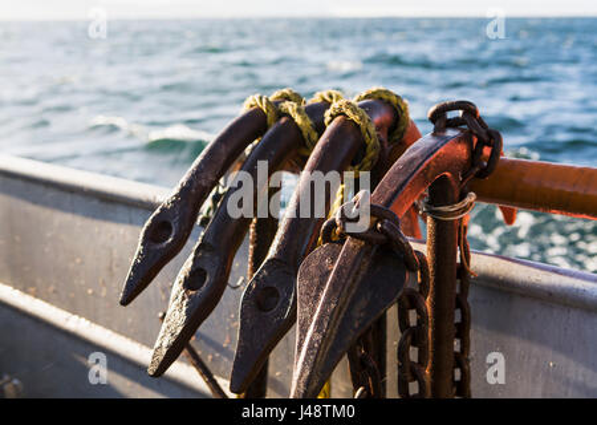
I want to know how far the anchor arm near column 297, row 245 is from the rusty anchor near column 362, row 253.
0.17 m
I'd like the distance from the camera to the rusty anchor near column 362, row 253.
1.20 m
